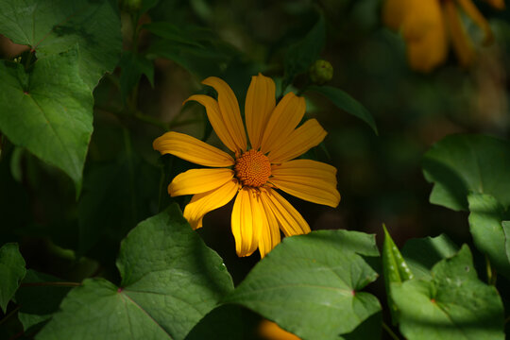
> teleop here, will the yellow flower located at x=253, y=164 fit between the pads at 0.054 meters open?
no
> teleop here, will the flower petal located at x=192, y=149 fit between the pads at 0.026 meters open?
yes
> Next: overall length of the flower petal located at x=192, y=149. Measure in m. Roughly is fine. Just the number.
0.04
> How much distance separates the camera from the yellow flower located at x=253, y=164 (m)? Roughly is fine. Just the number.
0.45
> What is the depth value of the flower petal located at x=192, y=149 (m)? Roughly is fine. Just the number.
0.42
